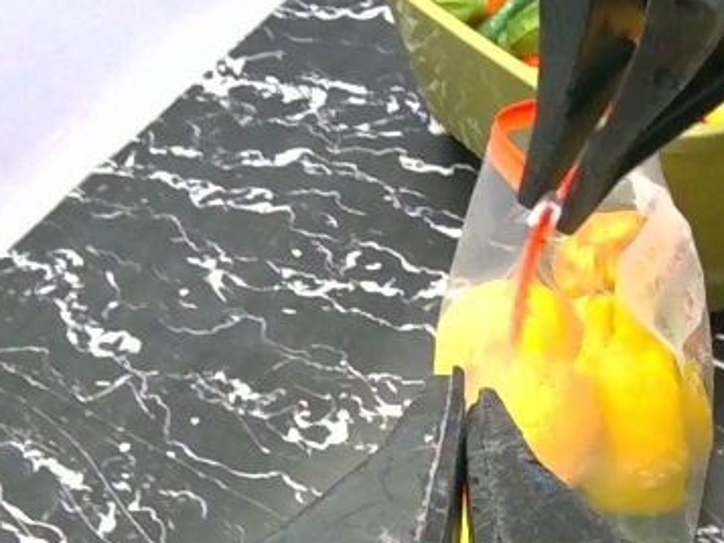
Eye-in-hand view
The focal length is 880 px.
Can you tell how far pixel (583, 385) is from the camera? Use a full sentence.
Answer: Along the camera's viewing axis, pixel (583, 385) is 0.320 metres out.
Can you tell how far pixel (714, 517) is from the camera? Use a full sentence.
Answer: Along the camera's viewing axis, pixel (714, 517) is 0.449 metres out.
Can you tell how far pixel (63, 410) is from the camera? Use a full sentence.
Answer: Along the camera's viewing axis, pixel (63, 410) is 0.641 metres out.
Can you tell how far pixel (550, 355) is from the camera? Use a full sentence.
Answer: Along the camera's viewing axis, pixel (550, 355) is 0.310 metres out.
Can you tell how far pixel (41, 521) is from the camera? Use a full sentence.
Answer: Along the camera's viewing axis, pixel (41, 521) is 0.579 metres out.
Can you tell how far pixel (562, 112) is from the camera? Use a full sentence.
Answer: Along the camera's viewing axis, pixel (562, 112) is 0.268 metres out.
